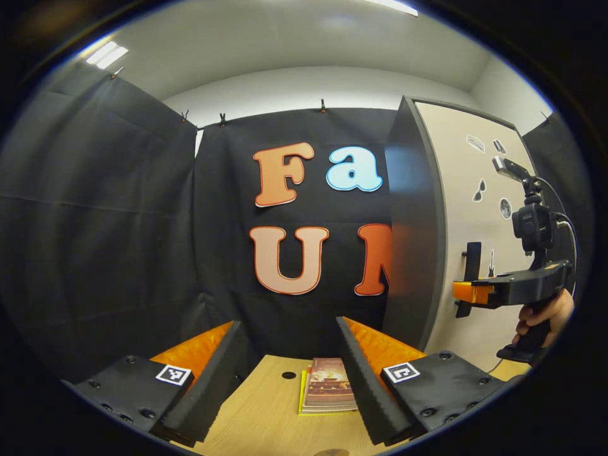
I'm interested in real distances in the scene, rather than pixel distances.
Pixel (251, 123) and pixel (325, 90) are 62.6 centimetres apart.
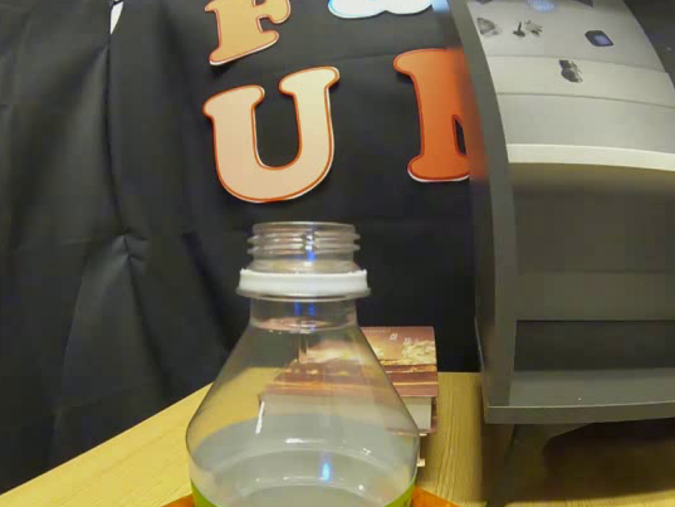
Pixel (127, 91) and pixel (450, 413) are 108.9 centimetres apart.
